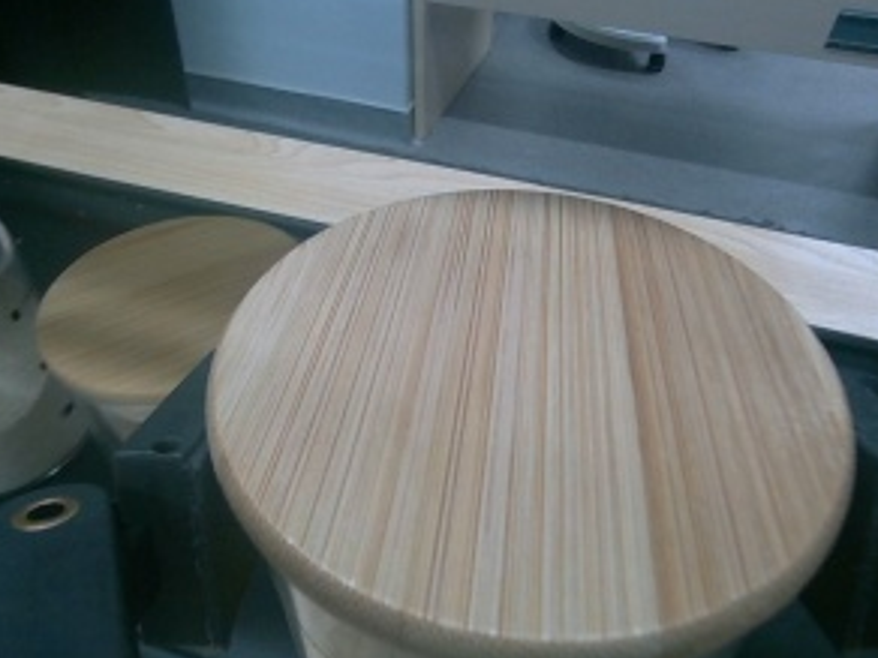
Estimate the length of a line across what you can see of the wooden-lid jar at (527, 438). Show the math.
True size ≈ 6.5 cm
Opposite edges: (208, 438), (852, 438)
Apparent size = 852 - 208 = 644 px
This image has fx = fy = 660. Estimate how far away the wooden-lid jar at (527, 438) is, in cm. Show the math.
Depth = focal length · true size / apparent size = 660 · 6.5 / 644 = 6.7 cm
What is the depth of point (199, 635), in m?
0.074
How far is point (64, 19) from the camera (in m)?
1.149
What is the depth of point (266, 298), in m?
0.081
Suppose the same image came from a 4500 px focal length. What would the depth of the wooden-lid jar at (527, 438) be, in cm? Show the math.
Depth = focal length · true size / apparent size = 4500 · 6.5 / 644 = 45.4 cm
